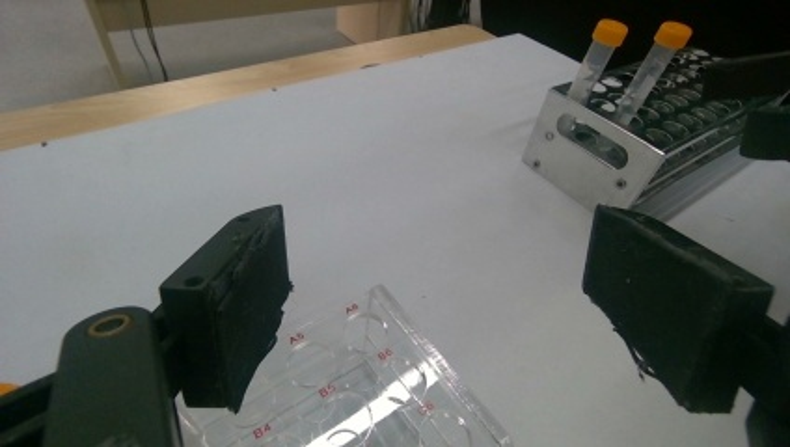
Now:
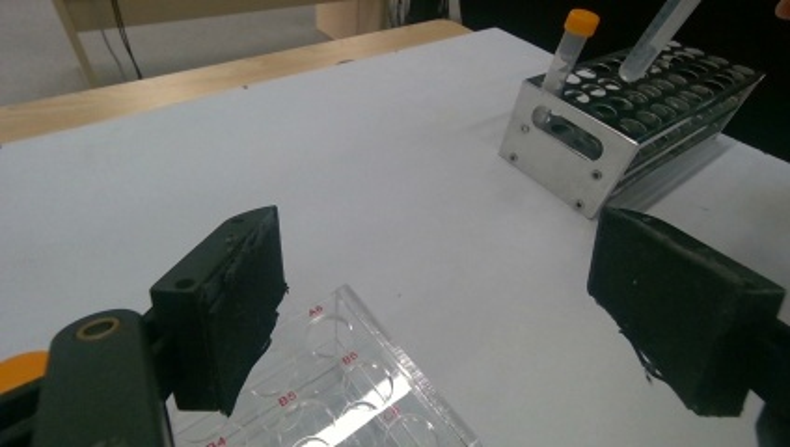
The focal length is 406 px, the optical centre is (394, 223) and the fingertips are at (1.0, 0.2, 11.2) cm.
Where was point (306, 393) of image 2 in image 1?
[340, 387]
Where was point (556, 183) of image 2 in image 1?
[579, 191]
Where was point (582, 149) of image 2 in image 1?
[606, 158]
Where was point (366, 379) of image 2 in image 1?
[398, 375]
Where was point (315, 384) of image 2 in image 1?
[346, 378]
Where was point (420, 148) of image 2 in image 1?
[443, 153]
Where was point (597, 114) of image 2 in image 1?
[622, 123]
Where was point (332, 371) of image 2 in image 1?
[361, 367]
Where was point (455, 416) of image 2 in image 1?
[486, 413]
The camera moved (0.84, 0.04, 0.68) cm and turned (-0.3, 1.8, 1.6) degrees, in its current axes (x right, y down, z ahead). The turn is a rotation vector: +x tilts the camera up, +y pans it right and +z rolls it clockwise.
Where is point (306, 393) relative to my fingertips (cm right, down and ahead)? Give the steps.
Match in image 1: (340, 387)
Lens distortion: small
With the camera's turn undone = (340, 387) rotated by (0.3, -1.8, -1.6) degrees = (332, 387)
Parallax in x = 332 - 306 = 26 px
Pixels from centre = 332 - 394 = -62 px
Depth = (focal length × move right - pixels from centre × move ahead) / parallax = (406 × 0.84 - (-62) × 0.68) / 26 = (341.04 - (-42.16)) / 26 = 383.2 / 26 = 14.7 cm
Right of the camera = (x - centre x) × depth / focal length = (306 - 394) × 14.7 / 406 = -3.2 cm
Down from the camera = (y - centre y) × depth / focal length = (393 - 223) × 14.7 / 406 = 6.2 cm
From the fingertips = (right, down, depth) - fingertips = (-3.2, 6.2, 14.7) - (1.0, 0.2, 11.2) = (-4.2, 6.0, 3.5) cm
Would closing now pinch that exact spot? no
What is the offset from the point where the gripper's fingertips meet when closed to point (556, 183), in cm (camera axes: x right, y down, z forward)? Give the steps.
Match in image 1: (579, 191)
Lens distortion: small
With the camera's turn undone = (579, 191) rotated by (0.3, -1.8, -1.6) degrees = (563, 184)
Parallax in x = 563 - 556 = 7 px, too small to triangulate
Estimated depth ≈ 33.3 cm
Right of the camera = (x - centre x) × depth / focal length = (556 - 394) × 33.3 / 406 = 13.3 cm
Down from the camera = (y - centre y) × depth / focal length = (183 - 223) × 33.3 / 406 = -3.3 cm
From the fingertips = (right, down, depth) - fingertips = (13.3, -3.3, 33.3) - (1.0, 0.2, 11.2) = (12.3, -3.5, 22.1) cm
Would closing now pinch that exact spot? no
